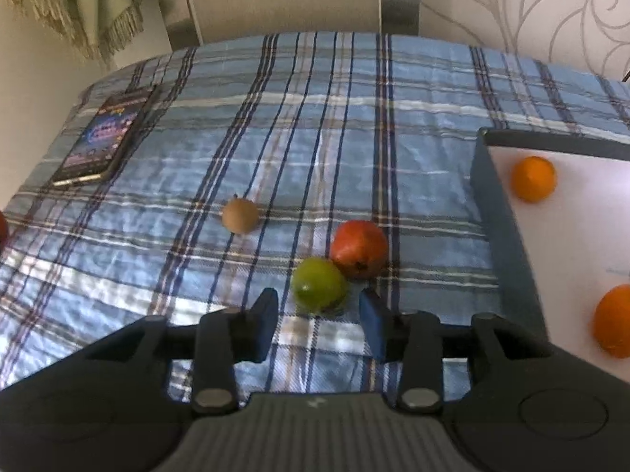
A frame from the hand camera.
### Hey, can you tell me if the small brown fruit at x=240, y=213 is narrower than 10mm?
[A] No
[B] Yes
[A] No

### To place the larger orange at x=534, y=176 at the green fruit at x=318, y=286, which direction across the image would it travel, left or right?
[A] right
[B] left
[B] left

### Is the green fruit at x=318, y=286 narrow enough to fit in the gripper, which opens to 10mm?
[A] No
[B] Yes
[A] No

